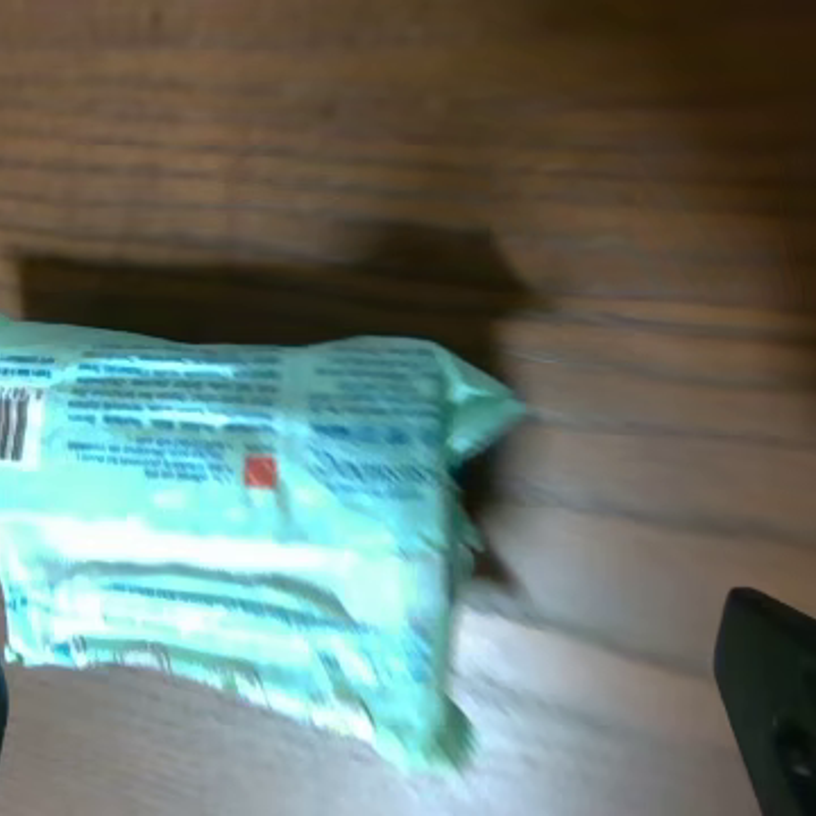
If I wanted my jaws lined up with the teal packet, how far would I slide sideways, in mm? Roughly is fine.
18 millimeters to the left
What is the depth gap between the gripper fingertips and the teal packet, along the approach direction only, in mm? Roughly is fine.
approx. 32 millimeters
